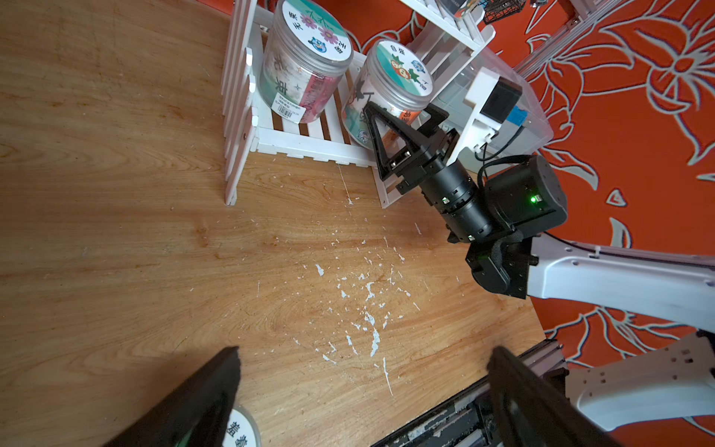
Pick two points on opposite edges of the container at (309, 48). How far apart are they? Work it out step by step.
Physical size ~ 8.6 cm
Edge pixels: (264, 51), (344, 72)
Apparent size = sqrt((344 - 264)**2 + (72 - 51)**2) = 83 px
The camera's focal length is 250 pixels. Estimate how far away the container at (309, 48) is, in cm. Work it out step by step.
Depth = focal length * physical size / apparent size = 250 * 8.6 / 83 = 25.9 cm
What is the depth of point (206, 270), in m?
0.308
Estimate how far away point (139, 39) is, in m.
0.371
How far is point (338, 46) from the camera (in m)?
0.265
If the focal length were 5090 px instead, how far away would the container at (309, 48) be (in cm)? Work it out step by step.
Depth = focal length * physical size / apparent size = 5090 * 8.6 / 83 = 527.4 cm
